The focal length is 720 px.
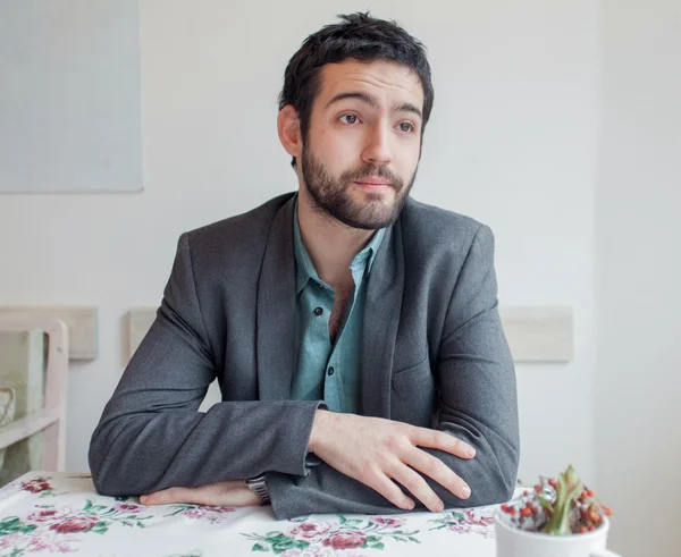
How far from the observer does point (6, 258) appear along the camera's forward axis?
220cm

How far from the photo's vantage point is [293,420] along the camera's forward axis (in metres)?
1.13

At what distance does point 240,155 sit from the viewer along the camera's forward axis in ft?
6.86

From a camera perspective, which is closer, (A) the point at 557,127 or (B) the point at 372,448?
(B) the point at 372,448

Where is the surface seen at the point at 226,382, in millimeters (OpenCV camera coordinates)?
(-224, 205, 1414)

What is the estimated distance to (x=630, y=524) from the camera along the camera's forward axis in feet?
6.91

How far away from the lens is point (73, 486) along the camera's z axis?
122 centimetres

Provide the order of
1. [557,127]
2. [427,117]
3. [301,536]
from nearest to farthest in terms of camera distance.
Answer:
[301,536]
[427,117]
[557,127]

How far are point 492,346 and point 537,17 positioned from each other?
1134 millimetres

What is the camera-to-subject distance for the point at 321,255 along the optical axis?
154cm

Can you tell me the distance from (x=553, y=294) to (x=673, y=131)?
556 mm

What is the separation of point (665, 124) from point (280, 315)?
1284 millimetres

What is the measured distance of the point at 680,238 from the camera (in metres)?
2.01

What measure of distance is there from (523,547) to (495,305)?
0.78 metres

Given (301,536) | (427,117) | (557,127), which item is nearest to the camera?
(301,536)

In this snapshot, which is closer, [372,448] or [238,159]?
[372,448]

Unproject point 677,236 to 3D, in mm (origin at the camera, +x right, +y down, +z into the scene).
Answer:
(943, -118, 2014)

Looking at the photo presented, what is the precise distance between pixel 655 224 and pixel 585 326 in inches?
13.6

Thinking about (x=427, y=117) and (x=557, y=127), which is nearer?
(x=427, y=117)

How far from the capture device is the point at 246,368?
1.38 meters

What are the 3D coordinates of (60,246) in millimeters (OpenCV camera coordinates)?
(-846, -96, 2174)

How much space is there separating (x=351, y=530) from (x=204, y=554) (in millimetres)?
206

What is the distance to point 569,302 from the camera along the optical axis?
2064 mm
